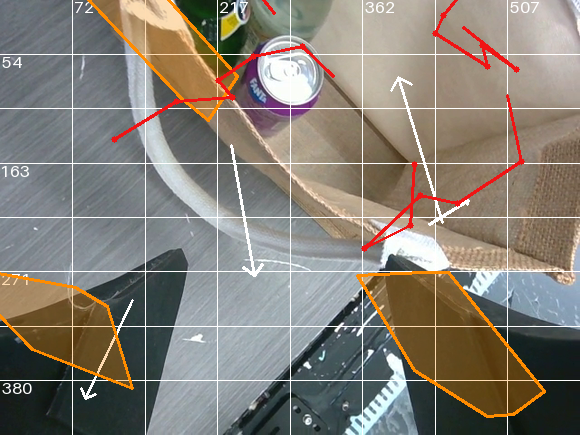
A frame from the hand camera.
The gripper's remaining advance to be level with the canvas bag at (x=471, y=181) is 107 mm.
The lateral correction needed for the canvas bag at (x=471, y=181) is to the right.
